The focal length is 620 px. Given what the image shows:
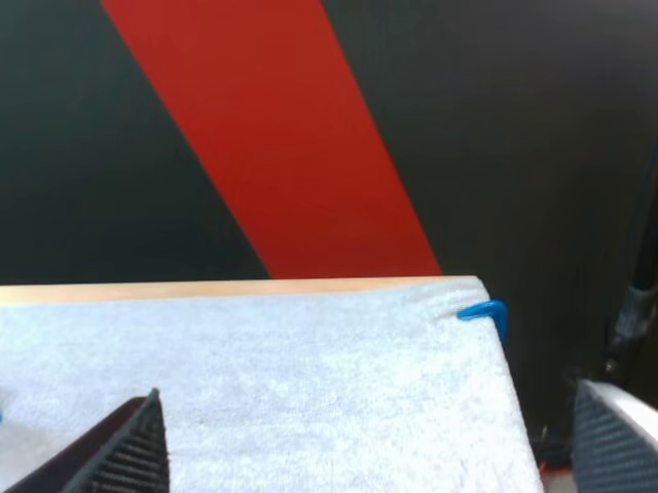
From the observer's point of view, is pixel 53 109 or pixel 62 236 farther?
pixel 62 236

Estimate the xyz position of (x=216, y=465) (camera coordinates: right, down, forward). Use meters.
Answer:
(-0.104, 0.182, 0.547)

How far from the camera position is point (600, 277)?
1.108 metres

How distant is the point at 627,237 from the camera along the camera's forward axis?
105.9cm

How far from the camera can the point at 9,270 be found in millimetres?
1176

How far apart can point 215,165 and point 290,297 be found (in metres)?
0.370

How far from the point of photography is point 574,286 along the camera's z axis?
3.673 ft

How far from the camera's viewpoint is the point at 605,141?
96.5cm

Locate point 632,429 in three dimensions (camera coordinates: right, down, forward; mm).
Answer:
(41, 24, 88)

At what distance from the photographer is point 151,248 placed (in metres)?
1.128

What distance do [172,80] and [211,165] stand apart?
14.7 cm

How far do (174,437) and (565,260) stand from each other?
30.20 inches

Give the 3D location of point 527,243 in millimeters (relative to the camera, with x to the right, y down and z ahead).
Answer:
(328, -21, 1077)

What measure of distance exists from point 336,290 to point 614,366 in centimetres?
43.4

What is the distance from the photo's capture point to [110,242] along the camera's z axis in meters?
1.125

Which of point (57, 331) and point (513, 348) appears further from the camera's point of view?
point (513, 348)

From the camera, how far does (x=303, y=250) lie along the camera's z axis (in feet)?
3.644

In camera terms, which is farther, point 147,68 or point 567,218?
point 567,218

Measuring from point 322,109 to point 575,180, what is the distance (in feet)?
1.371

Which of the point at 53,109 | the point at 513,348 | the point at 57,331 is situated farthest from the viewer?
the point at 513,348

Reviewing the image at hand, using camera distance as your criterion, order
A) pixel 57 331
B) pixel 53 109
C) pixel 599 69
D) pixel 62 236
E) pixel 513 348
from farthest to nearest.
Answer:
pixel 513 348 > pixel 62 236 > pixel 53 109 > pixel 599 69 > pixel 57 331

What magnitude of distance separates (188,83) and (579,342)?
0.839 metres

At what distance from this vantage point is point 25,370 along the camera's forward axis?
2.170 feet
